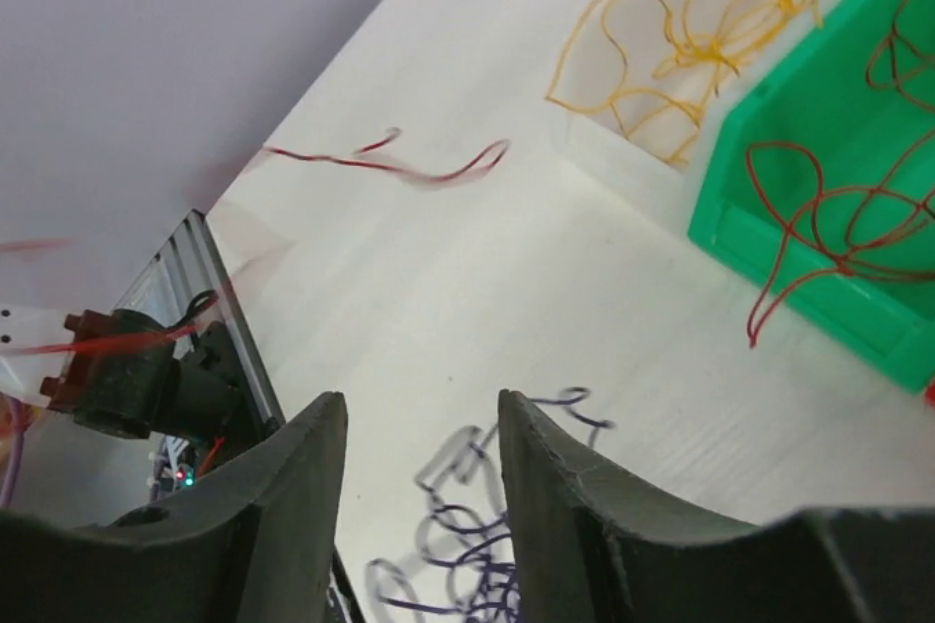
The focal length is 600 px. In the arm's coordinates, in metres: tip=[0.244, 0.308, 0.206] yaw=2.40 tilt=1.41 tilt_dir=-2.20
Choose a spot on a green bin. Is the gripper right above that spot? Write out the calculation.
Green bin: at (837, 297)
Going straight down, the gripper lands at: (653, 519)
Offset right in the image ≈ 0.099 m
Offset up in the image ≈ 0.069 m
Image right, in the arm's axes = (cos(yaw), sin(yaw)) = (cos(2.40), sin(2.40)) = (-0.737, 0.675)
Image up, in the arm's axes = (-sin(yaw), cos(yaw)) = (-0.675, -0.737)
Move = offset right · image right + offset up · image up = 0.099 · (-0.737, 0.675) + 0.069 · (-0.675, -0.737) = (-0.120, 0.016) m
New position = tip + move = (0.244, 0.308) + (-0.120, 0.016) = (0.124, 0.324) m
Distance to move = √((-0.120)² + 0.016²) = 0.121 m
Lined up (within 0.02 m)? 0.121 ≥ 0.02, so no
